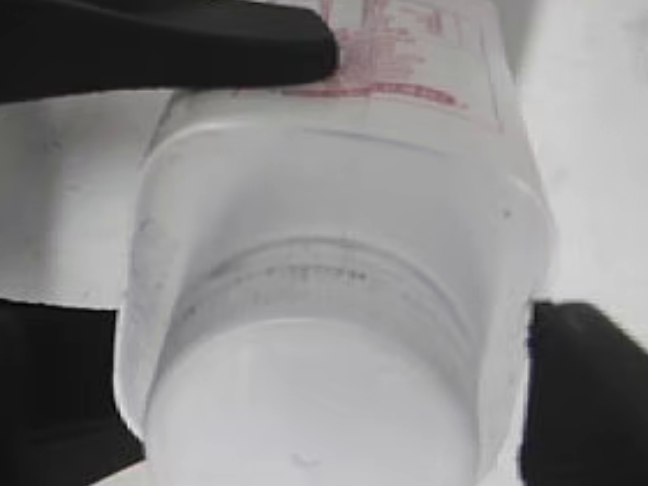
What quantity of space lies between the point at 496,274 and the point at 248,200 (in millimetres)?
33

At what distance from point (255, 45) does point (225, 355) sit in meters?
0.055

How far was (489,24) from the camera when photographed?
215mm

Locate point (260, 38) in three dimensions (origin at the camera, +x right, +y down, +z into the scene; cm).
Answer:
(-0.9, -3.0, 16.2)

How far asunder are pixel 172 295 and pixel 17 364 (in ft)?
0.104

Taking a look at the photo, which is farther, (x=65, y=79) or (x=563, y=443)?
(x=65, y=79)

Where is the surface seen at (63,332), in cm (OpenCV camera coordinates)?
(-4.2, 1.4, 18.4)

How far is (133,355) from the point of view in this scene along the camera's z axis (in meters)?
0.155

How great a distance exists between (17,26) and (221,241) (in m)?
0.041

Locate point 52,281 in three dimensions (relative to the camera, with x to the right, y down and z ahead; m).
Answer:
(-0.064, 0.009, 0.268)

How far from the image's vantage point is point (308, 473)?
131mm

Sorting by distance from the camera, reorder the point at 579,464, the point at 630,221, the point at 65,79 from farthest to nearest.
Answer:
1. the point at 630,221
2. the point at 65,79
3. the point at 579,464

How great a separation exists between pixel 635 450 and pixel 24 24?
0.097 meters

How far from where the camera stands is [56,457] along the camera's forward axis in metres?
0.169

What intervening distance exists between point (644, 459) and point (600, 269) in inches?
6.40

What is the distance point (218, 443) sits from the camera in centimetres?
13.0

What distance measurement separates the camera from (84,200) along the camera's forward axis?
258mm

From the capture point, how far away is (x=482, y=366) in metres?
0.142

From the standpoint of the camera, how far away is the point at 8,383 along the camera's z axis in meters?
0.112

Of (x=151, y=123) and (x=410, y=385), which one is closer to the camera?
(x=410, y=385)

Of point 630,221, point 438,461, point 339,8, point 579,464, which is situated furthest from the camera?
point 630,221

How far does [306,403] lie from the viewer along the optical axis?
0.414 feet
